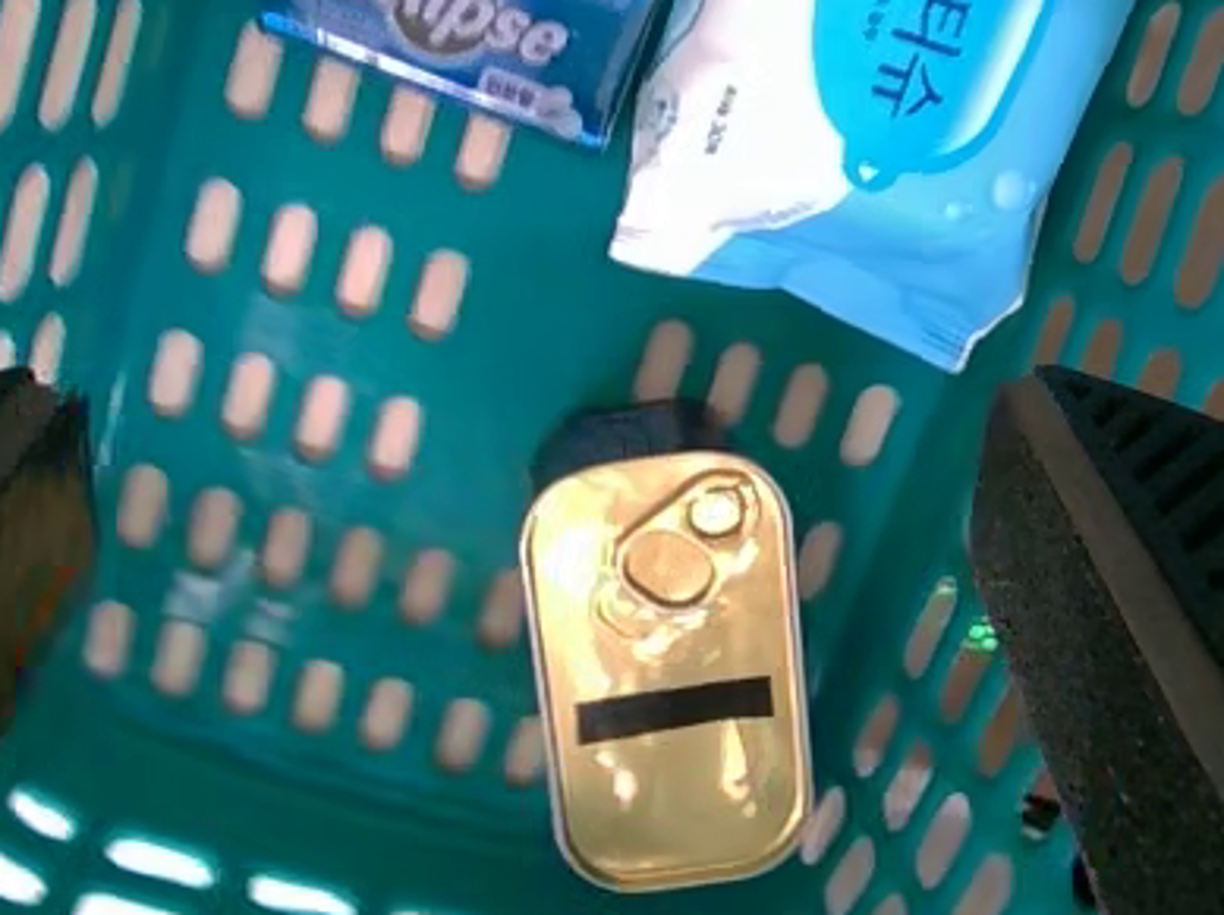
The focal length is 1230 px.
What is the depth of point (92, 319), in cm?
26.9
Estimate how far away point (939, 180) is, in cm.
23.6
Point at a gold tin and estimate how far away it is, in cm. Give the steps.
Location: (659, 564)
Opposite edges: (540, 687), (799, 655)
Size in pixels = √((799 - 540)² + (687 - 655)²) = 261 px
True size ≈ 5.5 cm
Distance = focal length · true size / size in pixels = 1230 · 5.5 / 261 = 25.9 cm
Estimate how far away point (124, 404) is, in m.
0.29
